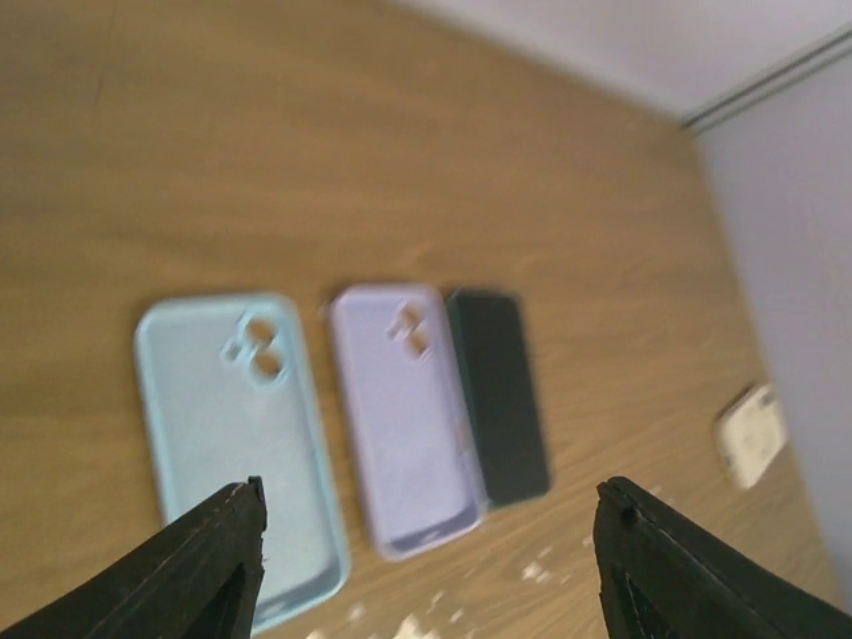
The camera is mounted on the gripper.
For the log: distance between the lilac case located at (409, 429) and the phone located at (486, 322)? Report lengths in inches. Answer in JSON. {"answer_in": 3.9}
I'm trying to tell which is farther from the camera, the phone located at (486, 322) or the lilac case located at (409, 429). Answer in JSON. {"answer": "phone"}
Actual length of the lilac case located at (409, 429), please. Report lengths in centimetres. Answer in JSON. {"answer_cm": 15.4}
